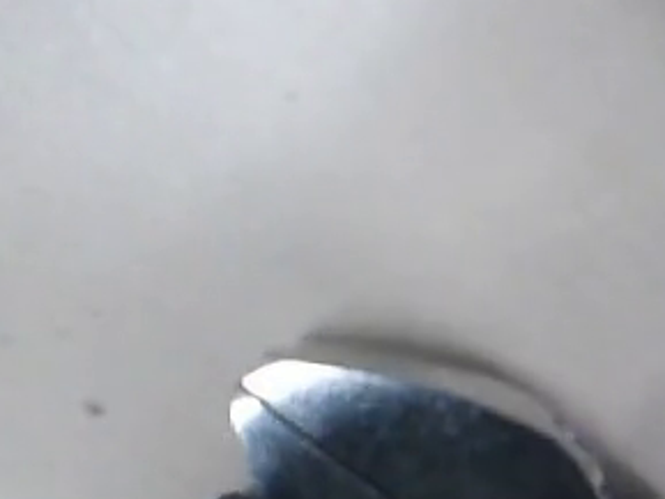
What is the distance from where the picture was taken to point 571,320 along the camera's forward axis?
11.2 centimetres

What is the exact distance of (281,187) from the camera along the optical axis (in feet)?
0.376

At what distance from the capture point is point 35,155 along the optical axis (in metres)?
0.119

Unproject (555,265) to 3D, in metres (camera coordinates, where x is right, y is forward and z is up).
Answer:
(0.022, 0.111, -0.002)

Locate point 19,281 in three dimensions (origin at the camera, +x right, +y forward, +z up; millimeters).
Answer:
(-33, 123, -4)

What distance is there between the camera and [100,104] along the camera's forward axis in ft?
0.382

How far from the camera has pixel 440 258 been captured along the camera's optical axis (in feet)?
0.371

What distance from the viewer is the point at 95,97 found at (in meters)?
0.116

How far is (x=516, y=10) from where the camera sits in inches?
4.18

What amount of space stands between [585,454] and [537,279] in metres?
0.018

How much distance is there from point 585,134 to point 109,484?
6.4cm

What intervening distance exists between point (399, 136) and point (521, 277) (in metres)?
0.018

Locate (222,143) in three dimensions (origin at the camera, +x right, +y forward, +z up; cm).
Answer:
(-1.1, 11.5, 1.0)

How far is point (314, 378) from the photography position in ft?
0.345

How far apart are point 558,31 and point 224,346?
0.047 m

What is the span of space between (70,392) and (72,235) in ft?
0.058

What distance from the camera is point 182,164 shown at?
116mm
